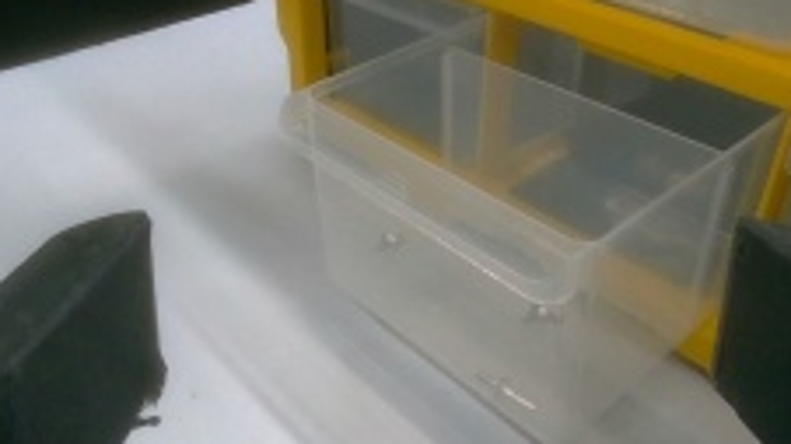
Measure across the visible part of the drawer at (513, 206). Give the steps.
Physical size ~ 10.4 cm
Endpoints: (468, 385), (545, 83)
Apparent size = sqrt((545 - 468)**2 + (385 - 83)**2) = 312 px
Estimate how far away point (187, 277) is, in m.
0.34
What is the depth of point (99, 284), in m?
0.07
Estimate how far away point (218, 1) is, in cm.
62.2
